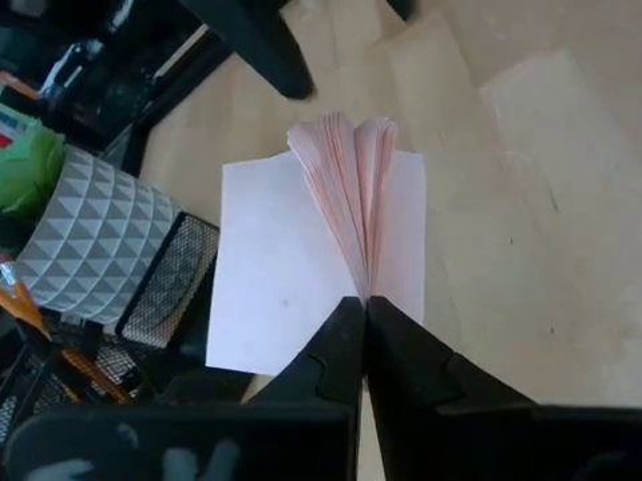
1. is pixel 637,315 nearer to camera compared to pixel 392,249
Write 1 for yes and 0 for no.
0
2. What's the depth to pixel 553,126? Roughly is fine. Answer in a sentence.
That's 21 cm.
3. Which one is deeper in the image, pixel 321,231 or pixel 351,96? Answer in a sentence.
I think pixel 351,96.
4. Along the viewing direction, how far away is pixel 133,273? Roughly is fine. Tell me briefly.
Approximately 35 cm.
5. What is the Euclidean distance between pixel 351,96 and pixel 392,249? Roughly is fine. Answer in a sentence.
That's roughly 25 cm.
6. Distance of pixel 468,362 from the lens? Roughly is fine. Answer in a sentence.
Pixel 468,362 sits about 7 cm away.
